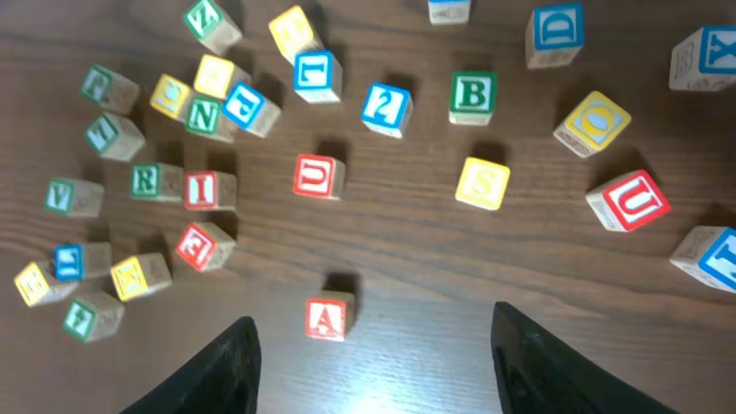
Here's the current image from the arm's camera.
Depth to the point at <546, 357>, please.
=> About 0.067 metres
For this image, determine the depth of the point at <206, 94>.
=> About 0.309 metres
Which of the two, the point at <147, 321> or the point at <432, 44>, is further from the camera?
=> The point at <147, 321>
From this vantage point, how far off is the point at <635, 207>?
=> About 0.233 metres
